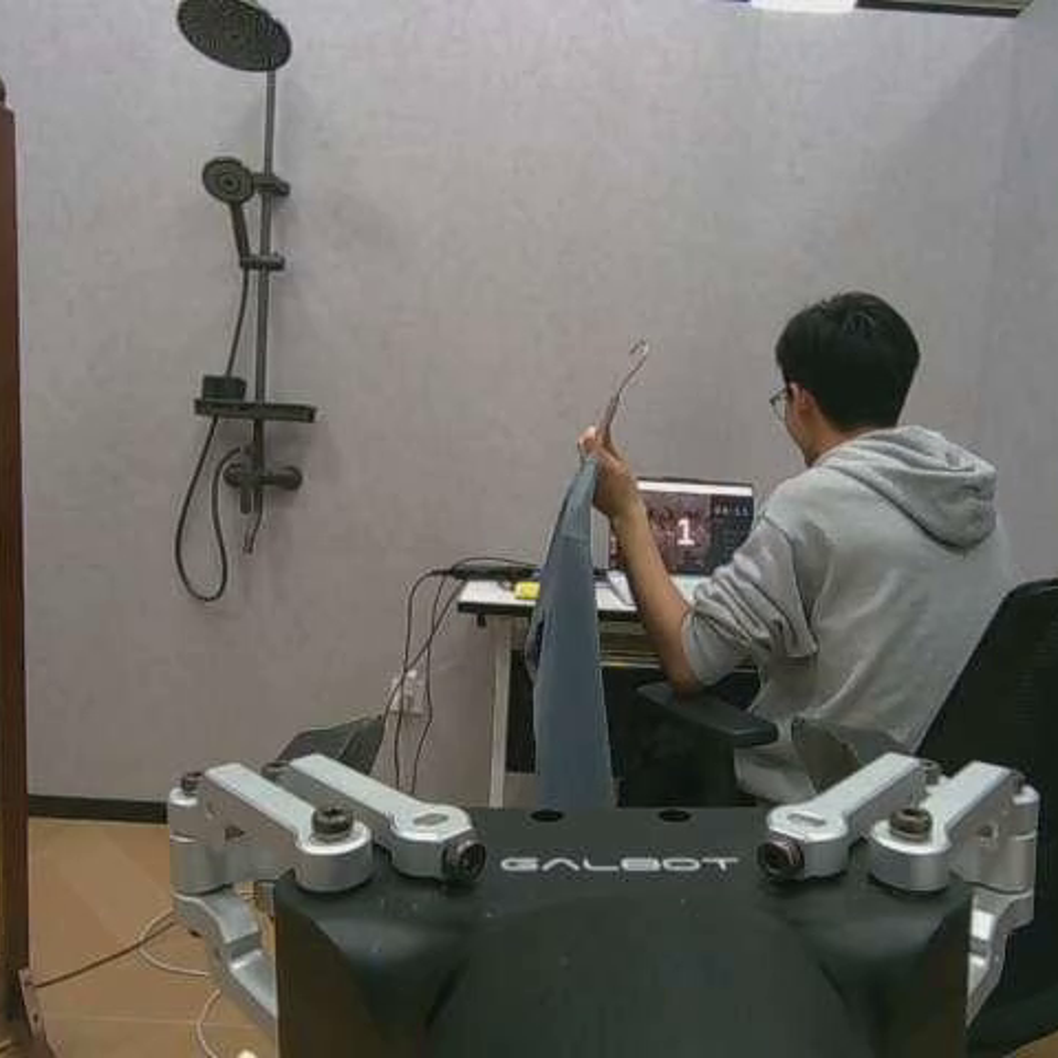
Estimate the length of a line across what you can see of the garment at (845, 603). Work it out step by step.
True size: about 53.6 cm
Endpoints: (741, 781), (942, 439)
Size in the image = sqrt((942 - 741)^2 + (781 - 439)^2) = 397 px
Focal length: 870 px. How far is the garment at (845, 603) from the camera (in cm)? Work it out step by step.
Depth = focal length * true size / size in the image = 870 * 53.6 / 397 = 117.5 cm
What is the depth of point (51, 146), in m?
2.13
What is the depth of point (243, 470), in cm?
214.0
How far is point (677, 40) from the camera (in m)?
2.11
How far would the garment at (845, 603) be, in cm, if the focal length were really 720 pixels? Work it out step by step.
Depth = focal length * true size / size in the image = 720 * 53.6 / 397 = 97.2 cm
